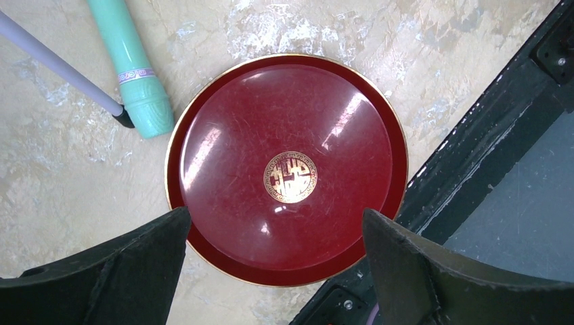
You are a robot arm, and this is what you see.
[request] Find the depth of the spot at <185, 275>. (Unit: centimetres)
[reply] 40.1
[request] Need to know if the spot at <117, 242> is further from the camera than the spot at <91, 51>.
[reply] No.
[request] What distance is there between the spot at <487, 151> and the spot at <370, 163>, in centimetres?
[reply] 17.2
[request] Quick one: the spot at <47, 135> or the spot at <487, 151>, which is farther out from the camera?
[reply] spot at <487, 151>
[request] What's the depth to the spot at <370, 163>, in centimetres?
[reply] 38.9
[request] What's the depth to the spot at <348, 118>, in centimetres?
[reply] 36.9
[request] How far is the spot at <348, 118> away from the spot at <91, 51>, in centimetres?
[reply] 30.3
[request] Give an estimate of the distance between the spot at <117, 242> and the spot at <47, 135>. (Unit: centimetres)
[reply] 32.8
